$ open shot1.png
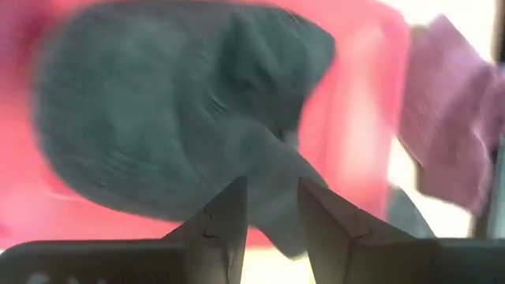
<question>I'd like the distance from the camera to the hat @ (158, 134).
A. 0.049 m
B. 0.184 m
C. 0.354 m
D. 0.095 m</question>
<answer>B</answer>
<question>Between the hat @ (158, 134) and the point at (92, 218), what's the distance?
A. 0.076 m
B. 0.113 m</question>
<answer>A</answer>
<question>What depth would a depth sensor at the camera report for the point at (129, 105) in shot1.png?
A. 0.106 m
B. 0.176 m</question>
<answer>B</answer>
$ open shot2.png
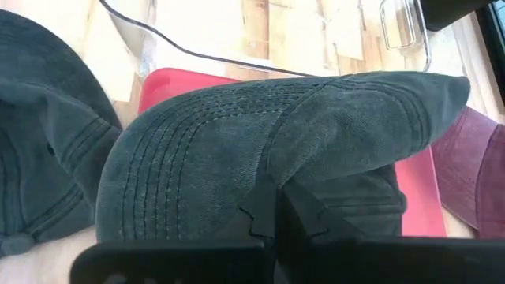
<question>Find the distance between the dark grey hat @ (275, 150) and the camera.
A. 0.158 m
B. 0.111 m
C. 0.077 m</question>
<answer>B</answer>
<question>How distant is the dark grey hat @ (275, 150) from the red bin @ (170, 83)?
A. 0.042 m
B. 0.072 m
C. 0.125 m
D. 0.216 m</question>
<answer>C</answer>
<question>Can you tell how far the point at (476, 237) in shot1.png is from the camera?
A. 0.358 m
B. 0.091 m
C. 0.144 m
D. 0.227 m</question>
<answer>A</answer>
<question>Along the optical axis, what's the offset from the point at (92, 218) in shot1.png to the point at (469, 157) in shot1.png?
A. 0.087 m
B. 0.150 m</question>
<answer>A</answer>
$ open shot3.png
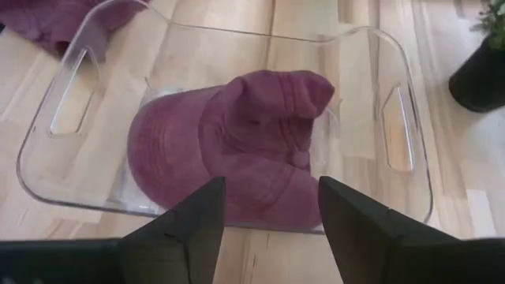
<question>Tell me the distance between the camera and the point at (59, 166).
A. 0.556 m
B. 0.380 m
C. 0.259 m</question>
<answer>C</answer>
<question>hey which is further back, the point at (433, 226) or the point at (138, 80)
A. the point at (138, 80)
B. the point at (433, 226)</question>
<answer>A</answer>
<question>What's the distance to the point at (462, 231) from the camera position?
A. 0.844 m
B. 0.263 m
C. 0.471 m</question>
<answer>B</answer>
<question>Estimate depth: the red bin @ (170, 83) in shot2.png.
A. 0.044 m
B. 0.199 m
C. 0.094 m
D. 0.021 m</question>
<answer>B</answer>
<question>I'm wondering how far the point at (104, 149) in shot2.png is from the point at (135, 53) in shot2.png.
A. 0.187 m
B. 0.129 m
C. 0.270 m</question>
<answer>B</answer>
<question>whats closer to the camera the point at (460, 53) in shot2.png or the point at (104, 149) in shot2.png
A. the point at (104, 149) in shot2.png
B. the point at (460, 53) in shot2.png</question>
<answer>A</answer>
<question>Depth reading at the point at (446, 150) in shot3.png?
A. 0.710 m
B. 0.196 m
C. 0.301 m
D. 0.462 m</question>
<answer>C</answer>
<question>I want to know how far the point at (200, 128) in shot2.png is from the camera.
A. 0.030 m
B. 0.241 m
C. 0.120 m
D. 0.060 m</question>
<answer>C</answer>
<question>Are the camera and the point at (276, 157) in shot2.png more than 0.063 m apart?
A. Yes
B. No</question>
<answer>A</answer>
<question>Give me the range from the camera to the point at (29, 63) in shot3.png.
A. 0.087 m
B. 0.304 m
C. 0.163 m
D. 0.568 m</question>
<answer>B</answer>
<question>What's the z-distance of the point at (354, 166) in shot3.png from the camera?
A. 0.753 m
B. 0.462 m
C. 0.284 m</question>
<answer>C</answer>
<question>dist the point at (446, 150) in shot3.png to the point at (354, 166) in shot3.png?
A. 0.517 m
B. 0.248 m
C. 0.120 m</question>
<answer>C</answer>
